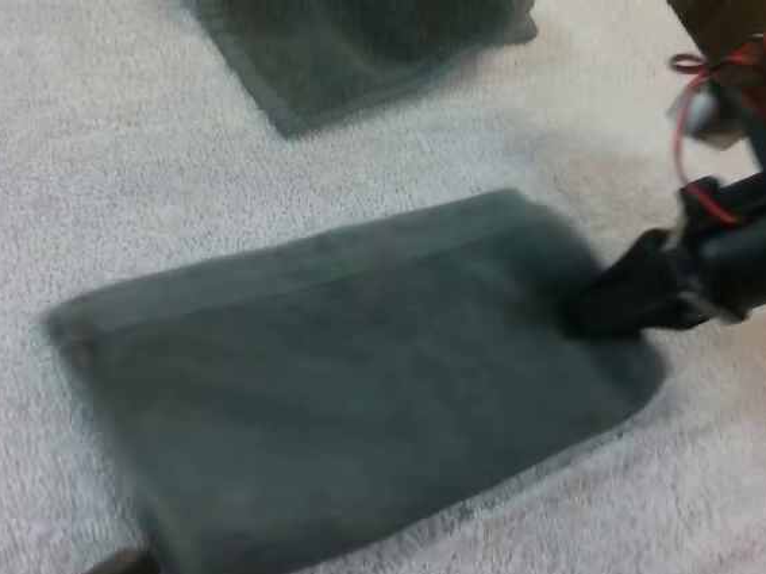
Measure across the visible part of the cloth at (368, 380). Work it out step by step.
Physical size ≈ 14.6 cm
Edges: (313, 238), (422, 518)
Size in the image = √((422 - 313)² + (518 - 238)²) = 300 px
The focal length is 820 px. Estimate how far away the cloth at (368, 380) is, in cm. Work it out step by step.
Depth = focal length · physical size / size in the image = 820 · 14.6 / 300 = 39.9 cm
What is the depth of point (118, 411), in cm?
32.6
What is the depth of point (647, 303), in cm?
39.4
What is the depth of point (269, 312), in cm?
37.5
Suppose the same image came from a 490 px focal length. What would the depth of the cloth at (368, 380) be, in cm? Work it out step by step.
Depth = focal length · physical size / size in the image = 490 · 14.6 / 300 = 23.8 cm
